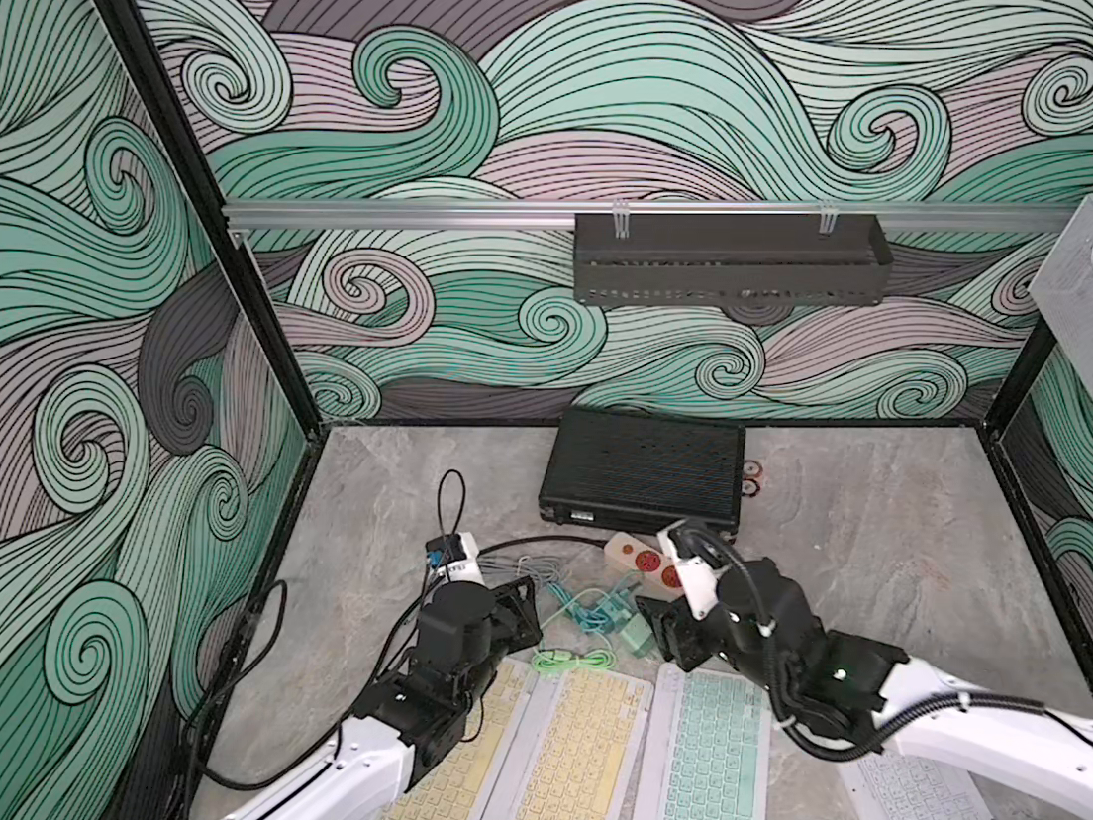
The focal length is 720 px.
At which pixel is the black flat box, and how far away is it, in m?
(688, 464), 1.132 m
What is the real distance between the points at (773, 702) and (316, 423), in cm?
97.6
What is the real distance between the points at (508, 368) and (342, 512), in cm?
35.6
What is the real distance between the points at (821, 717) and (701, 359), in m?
0.737
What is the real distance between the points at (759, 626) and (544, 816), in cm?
42.1
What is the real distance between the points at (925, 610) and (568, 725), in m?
0.516
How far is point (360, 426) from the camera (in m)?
1.259
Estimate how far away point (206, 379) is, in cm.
97.9
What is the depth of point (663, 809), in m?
0.831
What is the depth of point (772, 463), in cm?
118.4
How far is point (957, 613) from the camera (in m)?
1.015
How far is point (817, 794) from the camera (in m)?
0.852
